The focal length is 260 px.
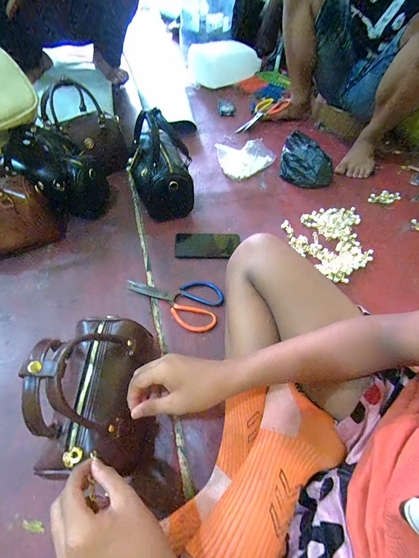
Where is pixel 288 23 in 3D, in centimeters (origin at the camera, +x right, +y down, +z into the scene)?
(28.8, -93.6, 95.4)

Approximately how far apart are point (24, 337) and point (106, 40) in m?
1.339

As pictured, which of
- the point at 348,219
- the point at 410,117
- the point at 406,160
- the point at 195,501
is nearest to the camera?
the point at 195,501

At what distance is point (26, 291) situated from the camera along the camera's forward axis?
0.602 m

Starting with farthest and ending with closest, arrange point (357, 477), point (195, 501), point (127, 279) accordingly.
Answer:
point (127, 279), point (195, 501), point (357, 477)

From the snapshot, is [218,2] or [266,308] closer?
[266,308]

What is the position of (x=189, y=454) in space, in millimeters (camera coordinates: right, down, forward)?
(-33, 296, 439)

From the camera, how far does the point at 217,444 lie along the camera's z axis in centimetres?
43.8

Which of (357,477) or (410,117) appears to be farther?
(410,117)

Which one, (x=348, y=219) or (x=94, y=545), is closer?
(x=94, y=545)

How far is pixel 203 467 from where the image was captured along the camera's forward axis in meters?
0.427

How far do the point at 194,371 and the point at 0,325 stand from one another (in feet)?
1.596

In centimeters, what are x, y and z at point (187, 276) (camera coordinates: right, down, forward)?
(-5.3, -0.7, 63.1)

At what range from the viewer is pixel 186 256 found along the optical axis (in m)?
0.667

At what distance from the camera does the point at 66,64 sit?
4.241 feet

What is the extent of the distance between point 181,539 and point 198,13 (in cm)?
200.9

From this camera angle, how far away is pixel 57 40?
1203mm

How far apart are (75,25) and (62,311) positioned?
1.334m

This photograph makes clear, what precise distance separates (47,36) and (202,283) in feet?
4.754

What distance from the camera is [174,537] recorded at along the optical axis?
33.8 centimetres

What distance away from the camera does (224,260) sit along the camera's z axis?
2.131 ft

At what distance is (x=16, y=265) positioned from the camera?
0.631 meters

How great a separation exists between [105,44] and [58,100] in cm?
48.0
